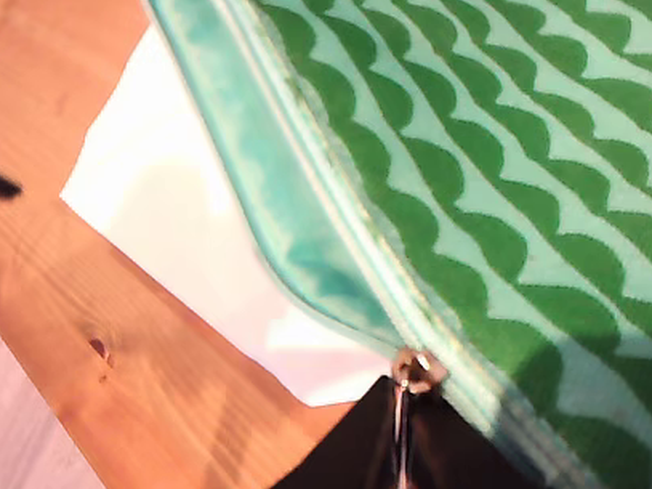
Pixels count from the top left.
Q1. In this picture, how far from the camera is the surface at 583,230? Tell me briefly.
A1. It's 13.2 centimetres away.

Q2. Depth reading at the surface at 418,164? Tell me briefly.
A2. Around 14.0 centimetres.

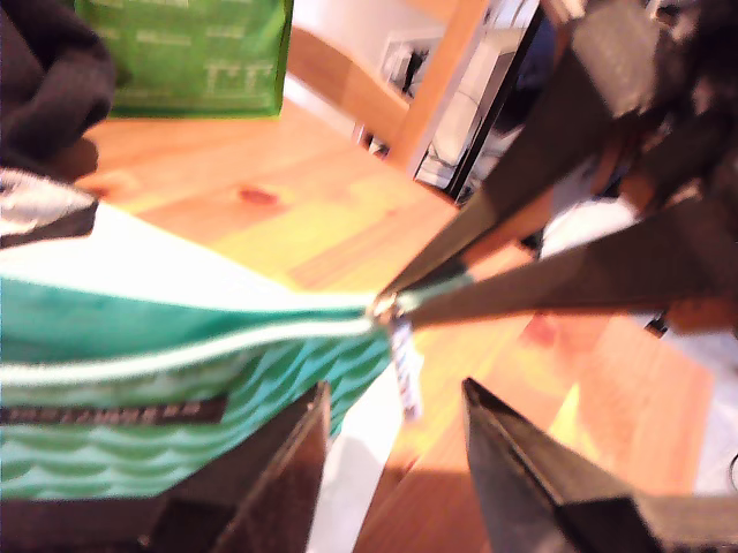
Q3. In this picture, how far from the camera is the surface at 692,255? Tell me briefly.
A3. It's 11.0 centimetres away.

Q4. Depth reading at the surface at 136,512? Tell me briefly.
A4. Around 5.8 centimetres.

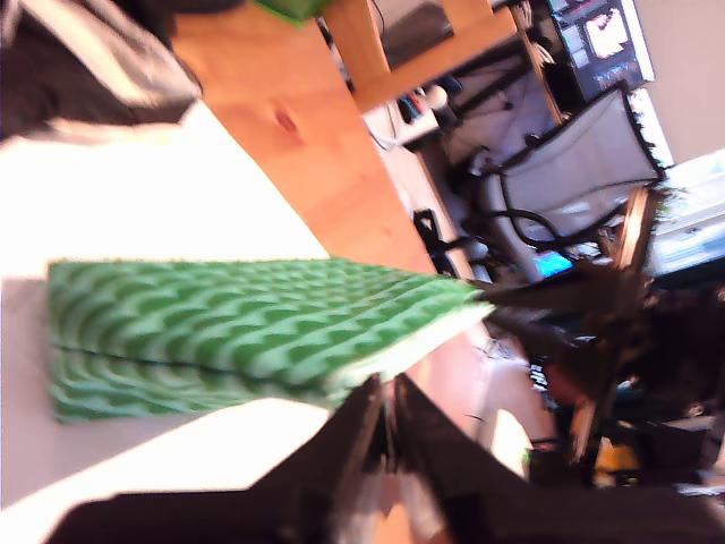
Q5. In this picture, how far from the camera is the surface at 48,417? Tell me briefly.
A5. It's 20.4 centimetres away.

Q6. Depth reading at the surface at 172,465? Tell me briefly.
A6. Around 24.3 centimetres.

